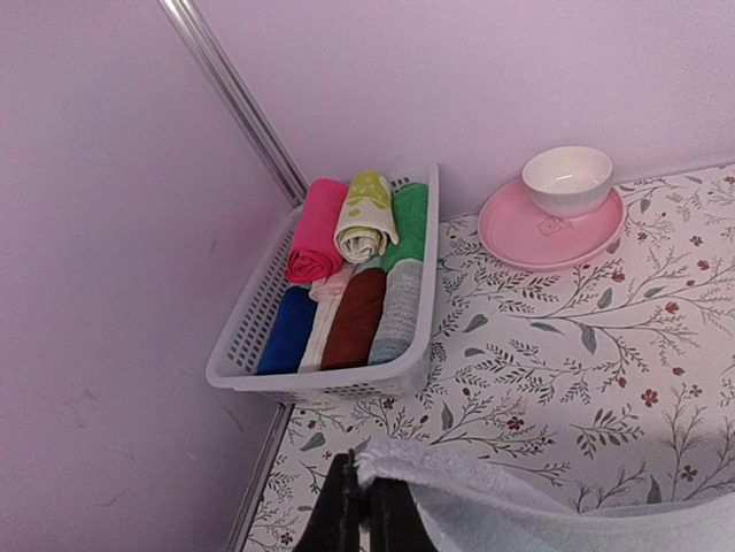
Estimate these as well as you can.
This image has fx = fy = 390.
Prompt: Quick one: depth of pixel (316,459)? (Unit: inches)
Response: About 15.3 in.

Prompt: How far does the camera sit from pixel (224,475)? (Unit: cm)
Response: About 42.4 cm.

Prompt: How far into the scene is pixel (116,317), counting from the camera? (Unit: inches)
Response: About 13.6 in.

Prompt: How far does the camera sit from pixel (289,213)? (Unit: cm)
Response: About 63.3 cm.

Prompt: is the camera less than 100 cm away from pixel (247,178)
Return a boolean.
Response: True

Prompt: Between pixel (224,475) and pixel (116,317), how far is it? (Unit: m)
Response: About 0.235 m.

